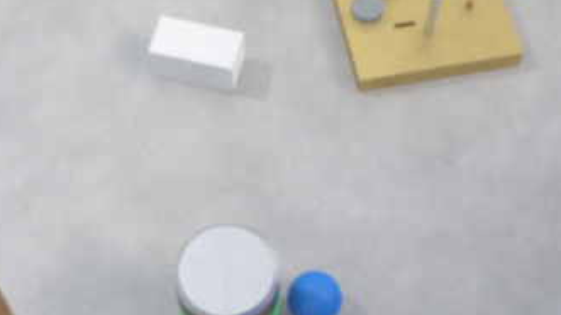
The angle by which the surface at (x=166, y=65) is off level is 90°.
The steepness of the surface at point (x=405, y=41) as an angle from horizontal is 0°.
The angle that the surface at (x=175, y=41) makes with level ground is 0°.
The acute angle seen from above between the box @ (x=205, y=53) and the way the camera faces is 78°.
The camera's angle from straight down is 28°.
